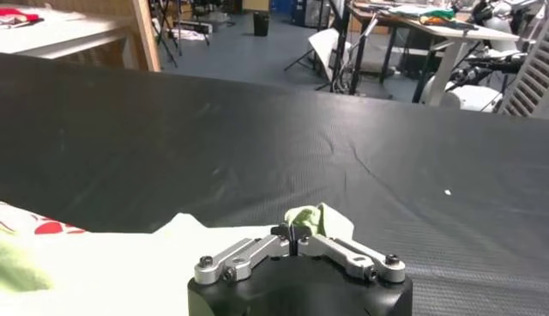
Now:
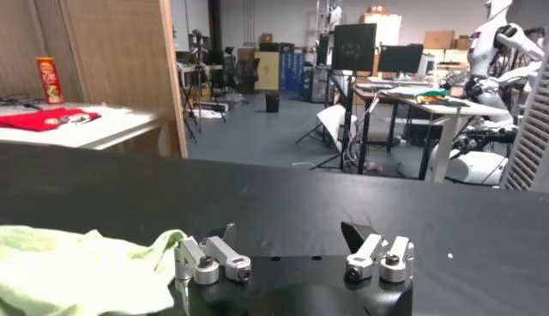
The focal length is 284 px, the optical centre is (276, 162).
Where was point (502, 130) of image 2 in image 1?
[508, 57]
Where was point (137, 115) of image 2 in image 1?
[91, 22]
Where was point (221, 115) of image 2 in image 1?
[204, 37]
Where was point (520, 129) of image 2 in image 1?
[529, 56]
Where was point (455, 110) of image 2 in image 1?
[461, 32]
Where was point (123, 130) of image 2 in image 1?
[72, 38]
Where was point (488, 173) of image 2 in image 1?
[481, 107]
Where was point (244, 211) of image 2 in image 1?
[202, 132]
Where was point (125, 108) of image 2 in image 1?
[76, 13]
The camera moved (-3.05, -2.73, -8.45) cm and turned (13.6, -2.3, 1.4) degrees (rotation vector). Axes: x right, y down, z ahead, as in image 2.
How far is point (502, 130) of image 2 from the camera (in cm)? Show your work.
In image 1: (508, 57)
Lens distortion: small
Corrected for the turn = (508, 57) rotated by (-13.6, 2.3, -1.4) degrees = (511, 121)
Disparity in x = 511 − 502 = 9 px, too small to triangulate
Depth ≈ 124.2 cm
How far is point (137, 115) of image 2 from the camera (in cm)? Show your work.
In image 1: (91, 22)
Lens distortion: small
Corrected for the turn = (91, 22) rotated by (-13.6, 2.3, -1.4) degrees = (118, 104)
Disparity in x = 118 − 137 = -19 px
Pixels from centre = 118 − 276 = -158 px
Depth = (focal length × move right − pixels from centre × move ahead) / disparity = (284 × (-3.05) − (-158) × (-8.45)) / (-19) = (-866.2 − 1335.1) / (-19) = -2201.3 / (-19) = 115.9 cm
